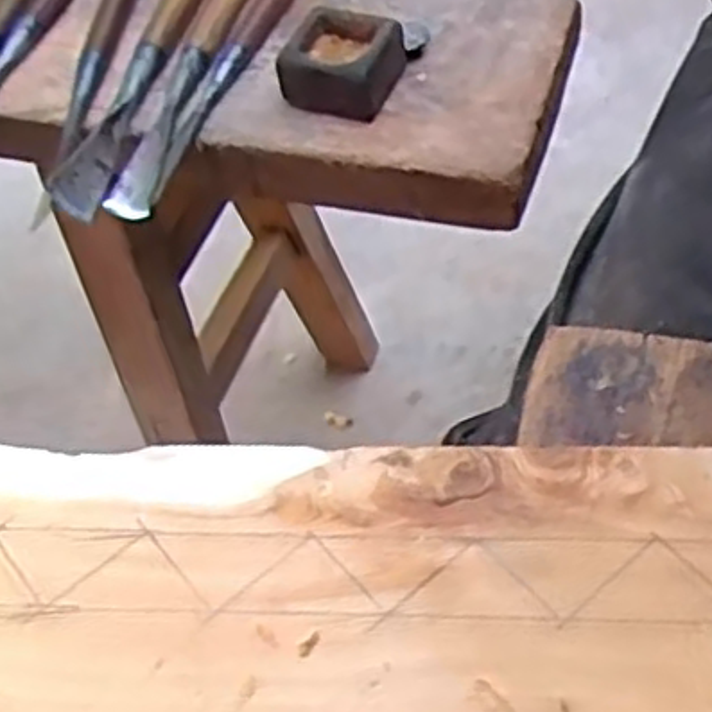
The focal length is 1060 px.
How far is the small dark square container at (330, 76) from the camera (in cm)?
49.2
